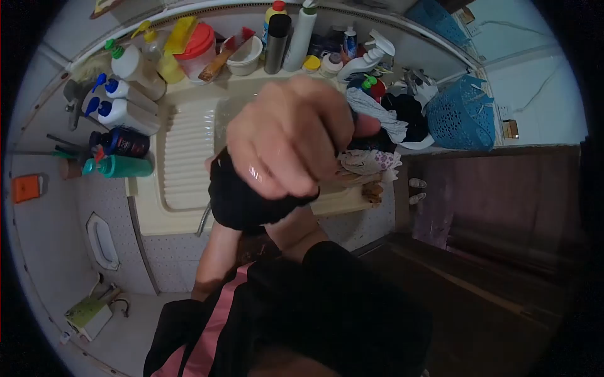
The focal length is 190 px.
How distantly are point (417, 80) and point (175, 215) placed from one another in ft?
3.655

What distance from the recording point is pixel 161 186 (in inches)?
19.55

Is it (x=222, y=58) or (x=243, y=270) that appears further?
(x=222, y=58)

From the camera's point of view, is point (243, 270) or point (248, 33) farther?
point (248, 33)

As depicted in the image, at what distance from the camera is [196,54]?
0.333 metres

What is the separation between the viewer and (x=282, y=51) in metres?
0.431

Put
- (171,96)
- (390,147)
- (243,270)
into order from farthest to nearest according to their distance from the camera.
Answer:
(390,147) → (171,96) → (243,270)

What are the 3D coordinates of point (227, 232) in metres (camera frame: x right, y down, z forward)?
(-0.138, 0.093, 0.350)

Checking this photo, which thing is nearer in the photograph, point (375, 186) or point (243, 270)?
point (243, 270)

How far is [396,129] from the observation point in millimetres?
527

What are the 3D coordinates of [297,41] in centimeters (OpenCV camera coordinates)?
(-0.2, -37.7, 40.5)

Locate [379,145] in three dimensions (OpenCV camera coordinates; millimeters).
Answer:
(270, -130, 598)

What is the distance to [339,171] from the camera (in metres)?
0.564

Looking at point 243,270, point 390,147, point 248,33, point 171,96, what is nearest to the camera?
point 243,270

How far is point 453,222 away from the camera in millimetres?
1681

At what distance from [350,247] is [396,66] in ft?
4.093

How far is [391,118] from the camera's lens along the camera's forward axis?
514 millimetres

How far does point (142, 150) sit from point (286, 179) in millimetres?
572

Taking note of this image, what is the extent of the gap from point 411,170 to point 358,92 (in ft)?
4.320

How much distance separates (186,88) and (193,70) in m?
0.088

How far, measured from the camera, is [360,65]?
46.4 centimetres

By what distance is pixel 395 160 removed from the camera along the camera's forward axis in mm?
553

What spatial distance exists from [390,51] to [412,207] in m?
1.549
